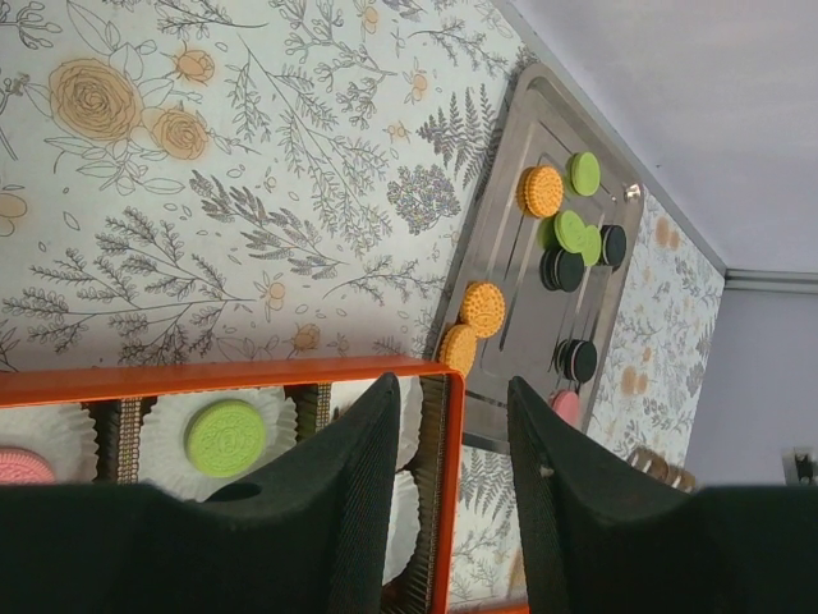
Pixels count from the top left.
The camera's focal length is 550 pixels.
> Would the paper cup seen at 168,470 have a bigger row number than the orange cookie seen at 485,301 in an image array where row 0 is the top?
yes
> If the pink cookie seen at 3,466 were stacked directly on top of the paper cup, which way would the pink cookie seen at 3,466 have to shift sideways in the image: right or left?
right
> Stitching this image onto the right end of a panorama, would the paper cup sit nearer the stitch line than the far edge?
yes
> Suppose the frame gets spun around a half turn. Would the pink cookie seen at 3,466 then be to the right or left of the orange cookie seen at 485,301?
right
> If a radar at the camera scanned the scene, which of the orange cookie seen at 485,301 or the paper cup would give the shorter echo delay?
the paper cup
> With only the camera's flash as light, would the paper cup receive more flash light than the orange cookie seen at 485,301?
yes
